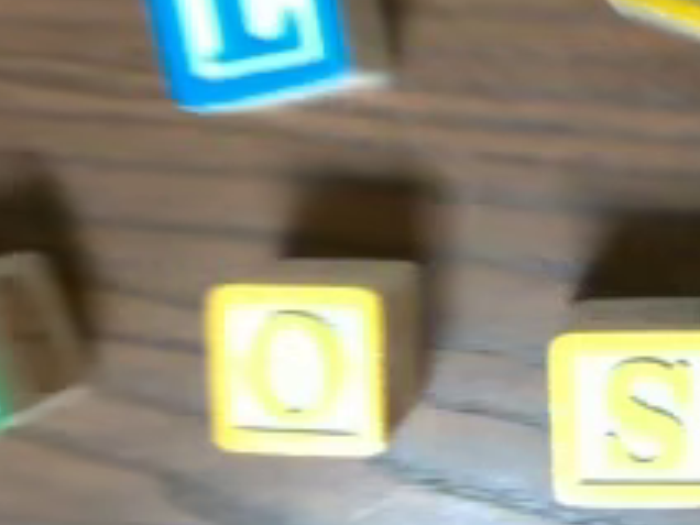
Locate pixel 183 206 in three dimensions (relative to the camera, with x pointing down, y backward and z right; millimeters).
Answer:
(-11, -222, -32)

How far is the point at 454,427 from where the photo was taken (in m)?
0.212

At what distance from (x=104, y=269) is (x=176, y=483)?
4.7cm

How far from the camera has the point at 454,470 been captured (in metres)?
0.213

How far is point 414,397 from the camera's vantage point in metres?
0.206

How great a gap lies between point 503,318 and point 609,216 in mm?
29

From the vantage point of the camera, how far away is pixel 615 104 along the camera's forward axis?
19.4 cm

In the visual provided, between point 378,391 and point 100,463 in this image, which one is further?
point 100,463

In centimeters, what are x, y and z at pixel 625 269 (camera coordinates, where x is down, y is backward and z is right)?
(0.1, -19.8, 5.2)

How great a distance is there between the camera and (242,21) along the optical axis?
18.1 cm

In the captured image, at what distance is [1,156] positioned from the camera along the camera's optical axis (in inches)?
9.14

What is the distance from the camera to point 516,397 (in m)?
0.207

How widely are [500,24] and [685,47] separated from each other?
0.112 feet

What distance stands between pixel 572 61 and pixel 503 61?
0.013 meters

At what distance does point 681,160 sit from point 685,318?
3.4 centimetres

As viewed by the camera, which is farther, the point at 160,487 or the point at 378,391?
the point at 160,487

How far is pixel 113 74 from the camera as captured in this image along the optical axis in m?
0.223

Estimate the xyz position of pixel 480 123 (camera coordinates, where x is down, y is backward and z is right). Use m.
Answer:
(-0.026, -0.202, 0.025)

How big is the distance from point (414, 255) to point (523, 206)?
0.077 feet

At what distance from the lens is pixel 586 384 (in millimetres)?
173
